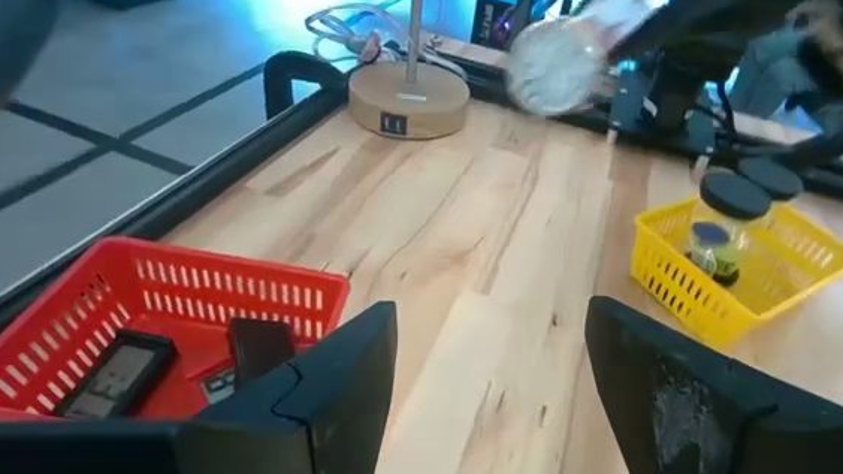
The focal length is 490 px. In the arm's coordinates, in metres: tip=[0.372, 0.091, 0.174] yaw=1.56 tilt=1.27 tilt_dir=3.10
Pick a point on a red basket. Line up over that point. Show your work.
Red basket: at (169, 290)
Going straight down, the gripper lands: below the picture
Error right in the picture ≈ -0.170 m
Error up in the picture ≈ 0.137 m
Picture right, in the arm's axes = (cos(yaw), sin(yaw)) = (cos(1.56), sin(1.56)) = (0.011, 1.000)
Picture up, in the arm's axes = (-sin(yaw), cos(yaw)) = (-1.000, 0.011)
Move = error right · picture right + error up · picture up = -0.170 · (0.011, 1.000) + 0.137 · (-1.000, 0.011) = (-0.139, -0.168) m
Target = tip + move = (0.372, 0.091) + (-0.139, -0.168) = (0.233, -0.077) m
Distance to move = √((-0.139)² + (-0.168)²) = 0.218 m
Lined up before the move (within 0.02 m)? 0.218 ≥ 0.02, so no
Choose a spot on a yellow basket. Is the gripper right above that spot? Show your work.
Yellow basket: at (797, 257)
Going straight down, the gripper lands: below the picture
Error right in the picture ≈ 0.296 m
Error up in the picture ≈ 0.232 m
Picture right, in the arm's axes = (cos(yaw), sin(yaw)) = (cos(1.56), sin(1.56)) = (0.011, 1.000)
Picture up, in the arm's axes = (-sin(yaw), cos(yaw)) = (-1.000, 0.011)
Move = error right · picture right + error up · picture up = 0.296 · (0.011, 1.000) + 0.232 · (-1.000, 0.011) = (-0.229, 0.299) m
Target = tip + move = (0.372, 0.091) + (-0.229, 0.299) = (0.143, 0.390) m
Distance to move = √((-0.229)² + 0.299²) = 0.377 m
Lined up (within 0.02 m)? 0.377 ≥ 0.02, so no
